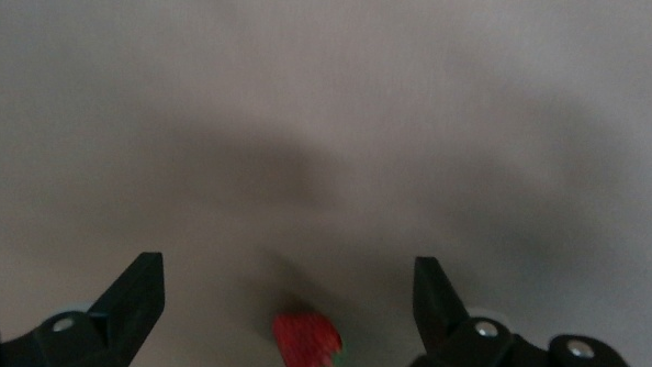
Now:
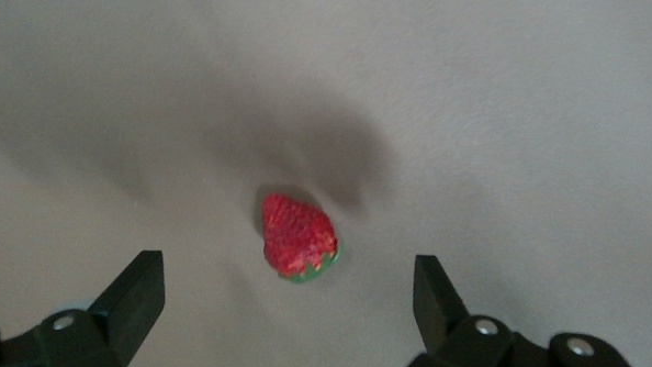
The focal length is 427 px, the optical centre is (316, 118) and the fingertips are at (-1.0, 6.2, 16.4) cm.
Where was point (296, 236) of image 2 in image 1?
[305, 348]
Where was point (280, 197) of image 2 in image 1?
[283, 316]
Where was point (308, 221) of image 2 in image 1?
[310, 332]
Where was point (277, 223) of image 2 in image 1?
[287, 342]
